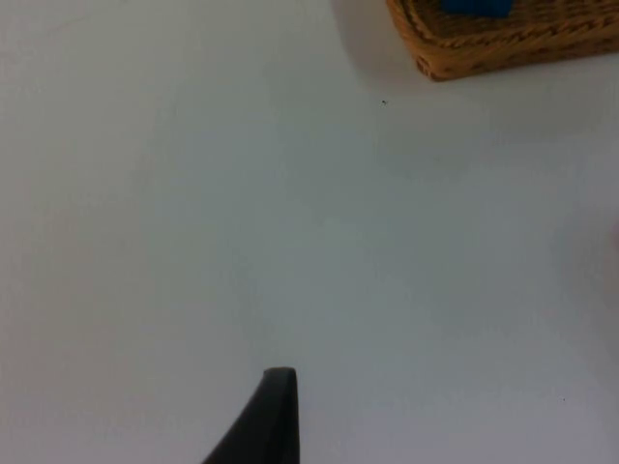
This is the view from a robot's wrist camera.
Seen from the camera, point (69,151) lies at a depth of 42 centimetres.
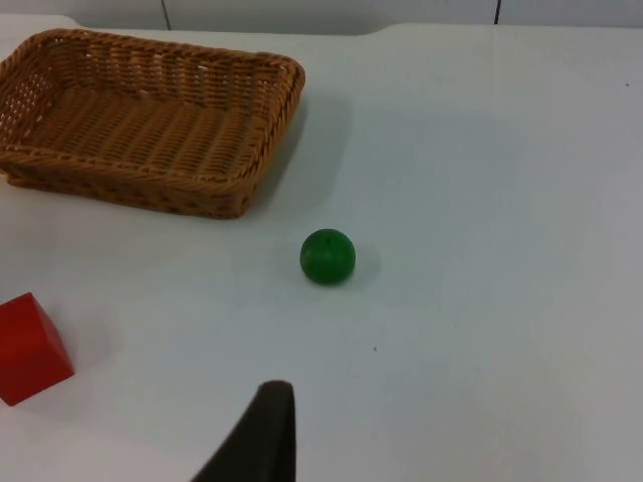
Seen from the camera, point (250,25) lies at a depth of 77 centimetres.
